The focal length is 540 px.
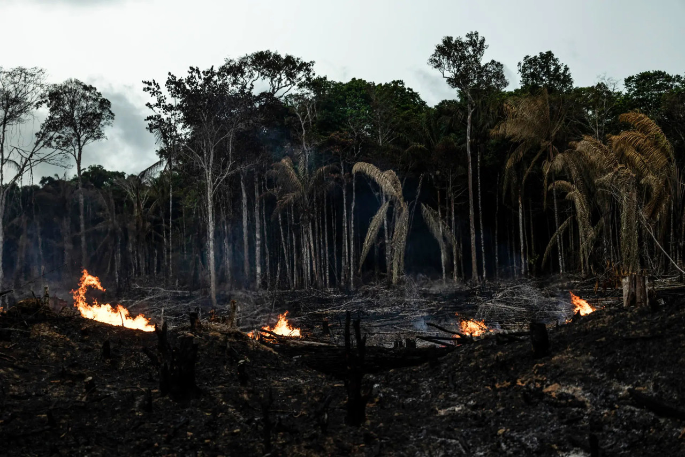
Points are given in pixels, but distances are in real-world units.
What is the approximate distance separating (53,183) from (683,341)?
47.2 m

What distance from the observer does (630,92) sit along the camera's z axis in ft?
94.2

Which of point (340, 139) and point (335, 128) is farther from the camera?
point (335, 128)

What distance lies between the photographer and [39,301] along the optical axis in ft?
33.2

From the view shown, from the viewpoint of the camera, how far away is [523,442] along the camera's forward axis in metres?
5.55

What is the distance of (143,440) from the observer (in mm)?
6133

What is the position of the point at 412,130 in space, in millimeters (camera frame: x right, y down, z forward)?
(3610, -5034, 27953)

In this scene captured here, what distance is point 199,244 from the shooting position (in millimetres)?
32906

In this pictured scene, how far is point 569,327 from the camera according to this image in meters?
7.91

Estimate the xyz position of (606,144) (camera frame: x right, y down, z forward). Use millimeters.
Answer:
(12069, -3847, 24766)

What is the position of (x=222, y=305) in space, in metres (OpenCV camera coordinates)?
(-4.75, 3.06, 21.47)

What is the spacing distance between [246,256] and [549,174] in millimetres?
15137

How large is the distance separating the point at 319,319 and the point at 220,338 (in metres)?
7.85

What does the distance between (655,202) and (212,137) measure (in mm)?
16983

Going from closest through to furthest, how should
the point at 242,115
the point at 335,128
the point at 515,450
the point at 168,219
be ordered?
the point at 515,450
the point at 242,115
the point at 335,128
the point at 168,219

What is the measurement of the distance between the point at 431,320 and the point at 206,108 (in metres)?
14.0

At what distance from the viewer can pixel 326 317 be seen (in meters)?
17.4

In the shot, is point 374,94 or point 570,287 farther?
point 374,94

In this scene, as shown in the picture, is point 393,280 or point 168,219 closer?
point 393,280

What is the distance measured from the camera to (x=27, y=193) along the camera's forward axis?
133ft

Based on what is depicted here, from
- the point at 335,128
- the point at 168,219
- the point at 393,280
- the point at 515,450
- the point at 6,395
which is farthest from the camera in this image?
the point at 168,219

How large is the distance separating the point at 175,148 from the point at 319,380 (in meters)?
18.4

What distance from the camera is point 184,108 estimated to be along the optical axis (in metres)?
23.4
